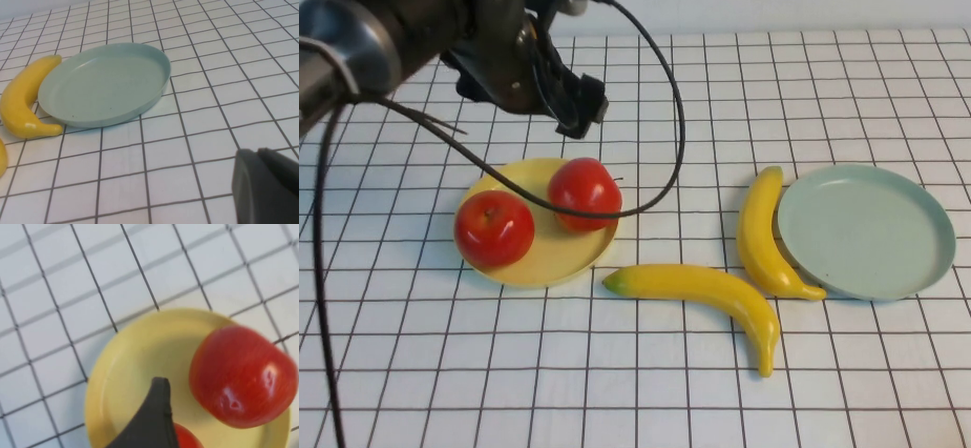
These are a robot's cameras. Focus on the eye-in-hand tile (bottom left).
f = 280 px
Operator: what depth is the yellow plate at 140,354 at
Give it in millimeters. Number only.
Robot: 290
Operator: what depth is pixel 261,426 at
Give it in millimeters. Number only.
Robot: 269
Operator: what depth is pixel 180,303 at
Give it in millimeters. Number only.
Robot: 288
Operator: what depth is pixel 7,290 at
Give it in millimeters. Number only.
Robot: 319
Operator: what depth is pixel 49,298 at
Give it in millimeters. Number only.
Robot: 312
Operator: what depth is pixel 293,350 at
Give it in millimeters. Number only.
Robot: 270
